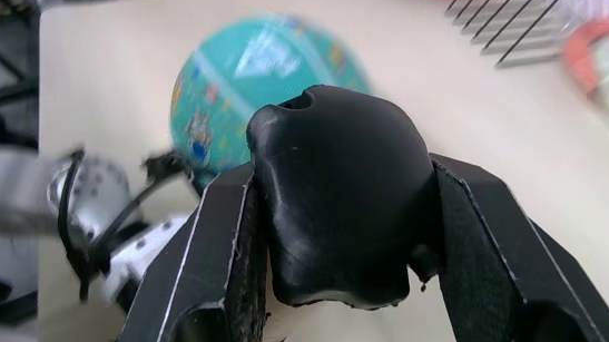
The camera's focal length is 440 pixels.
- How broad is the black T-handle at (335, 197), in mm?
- roughly 34 mm
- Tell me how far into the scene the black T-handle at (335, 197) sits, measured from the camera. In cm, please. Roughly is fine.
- roughly 8 cm
